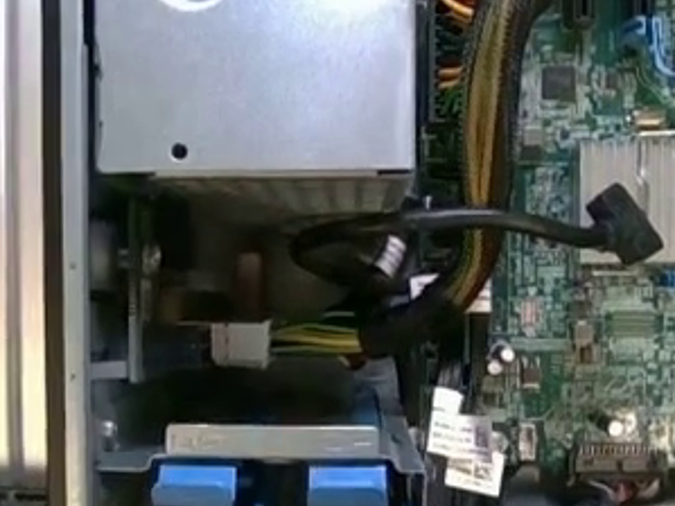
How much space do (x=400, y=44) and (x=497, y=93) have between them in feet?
0.236

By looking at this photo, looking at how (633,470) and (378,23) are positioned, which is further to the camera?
(633,470)

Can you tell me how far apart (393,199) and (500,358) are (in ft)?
0.381

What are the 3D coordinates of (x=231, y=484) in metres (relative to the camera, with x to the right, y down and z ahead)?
(-0.022, 0.048, 0.180)

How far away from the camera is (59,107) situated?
0.569ft

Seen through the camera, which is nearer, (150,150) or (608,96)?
(150,150)

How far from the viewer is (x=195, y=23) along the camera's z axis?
179 millimetres

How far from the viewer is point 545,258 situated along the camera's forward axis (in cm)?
32.1

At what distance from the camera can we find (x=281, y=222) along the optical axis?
0.266m

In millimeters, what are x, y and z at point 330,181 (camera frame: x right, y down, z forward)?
(-1, -14, 185)

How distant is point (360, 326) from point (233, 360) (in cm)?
3.9

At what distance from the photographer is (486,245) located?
246 mm

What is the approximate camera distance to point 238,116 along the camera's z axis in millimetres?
178

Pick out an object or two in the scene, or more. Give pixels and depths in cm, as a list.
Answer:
- large silver box (251, 46): 17.8 cm

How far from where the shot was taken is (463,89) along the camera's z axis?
245 millimetres

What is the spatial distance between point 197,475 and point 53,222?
0.059 m

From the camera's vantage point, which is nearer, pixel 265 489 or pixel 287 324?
pixel 265 489

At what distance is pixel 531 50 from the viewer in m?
0.325
